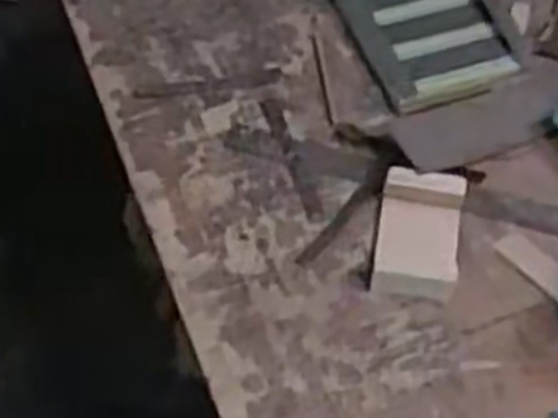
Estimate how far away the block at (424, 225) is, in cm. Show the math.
Opposite edges: (424, 173), (412, 297)
Physical size ≈ 7.9 cm
Apparent size = √((424 - 412)² + (297 - 173)²) = 125 px
Focal length ≈ 1000 px
Depth = focal length · physical size / apparent size = 1000 · 7.9 / 125 = 63.2 cm
